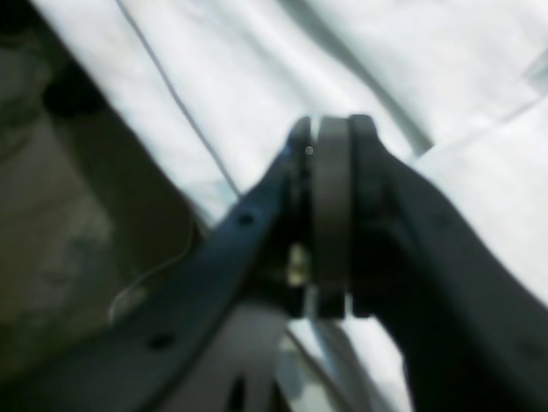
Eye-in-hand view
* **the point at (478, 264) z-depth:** 7.0 cm
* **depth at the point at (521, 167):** 18.2 cm
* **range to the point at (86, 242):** 107.6 cm
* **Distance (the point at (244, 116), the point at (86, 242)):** 92.6 cm
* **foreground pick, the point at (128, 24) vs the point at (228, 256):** The point at (228, 256)
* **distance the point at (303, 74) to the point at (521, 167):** 10.8 cm
